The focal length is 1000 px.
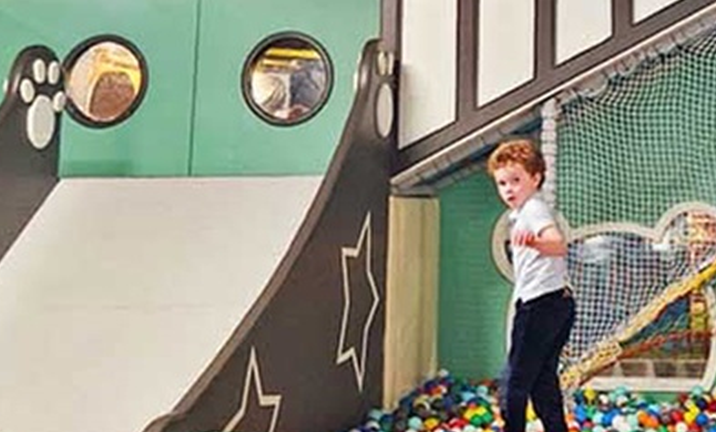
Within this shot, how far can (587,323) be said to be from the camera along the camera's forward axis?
531 cm

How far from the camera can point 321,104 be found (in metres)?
6.28

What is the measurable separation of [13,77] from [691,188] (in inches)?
153

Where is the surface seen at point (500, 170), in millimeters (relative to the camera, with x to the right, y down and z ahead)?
(450, -145, 3131)

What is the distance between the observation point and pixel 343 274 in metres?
4.67

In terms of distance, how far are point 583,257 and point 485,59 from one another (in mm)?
1282

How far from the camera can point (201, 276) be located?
5274 mm

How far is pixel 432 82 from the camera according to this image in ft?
18.6

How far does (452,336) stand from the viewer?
6176 millimetres

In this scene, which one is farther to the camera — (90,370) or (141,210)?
(141,210)

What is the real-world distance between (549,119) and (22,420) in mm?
2970

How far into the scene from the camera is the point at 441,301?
6.24 metres

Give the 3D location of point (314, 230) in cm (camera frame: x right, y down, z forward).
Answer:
(-18, 6, 440)

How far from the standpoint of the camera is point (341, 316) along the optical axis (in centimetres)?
463

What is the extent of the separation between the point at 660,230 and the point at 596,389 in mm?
1038

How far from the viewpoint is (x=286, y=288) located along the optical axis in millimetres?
4115

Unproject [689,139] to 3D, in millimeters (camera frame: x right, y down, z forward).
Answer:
(1905, -449, 5550)

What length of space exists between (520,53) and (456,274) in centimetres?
150

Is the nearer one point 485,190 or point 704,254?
point 704,254

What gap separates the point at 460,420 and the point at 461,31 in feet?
7.08
